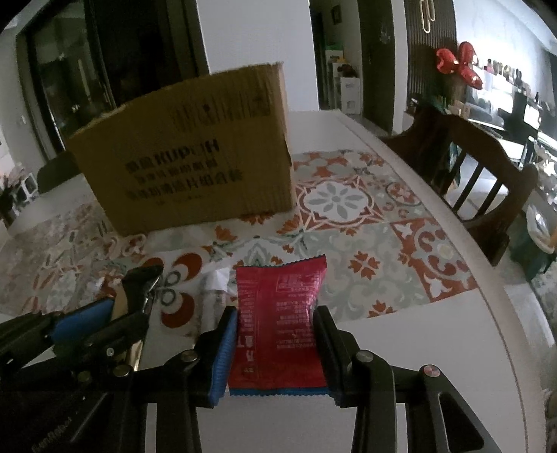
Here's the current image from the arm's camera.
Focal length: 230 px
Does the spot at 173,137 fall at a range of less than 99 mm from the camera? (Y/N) N
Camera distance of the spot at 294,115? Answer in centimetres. approx. 56.7 cm
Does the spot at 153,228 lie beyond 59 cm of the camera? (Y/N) N
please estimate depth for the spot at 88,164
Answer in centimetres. approx. 18.4 cm
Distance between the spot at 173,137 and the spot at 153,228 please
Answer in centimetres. approx. 12.2 cm
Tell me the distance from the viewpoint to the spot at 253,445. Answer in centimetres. approx. 9.2 cm
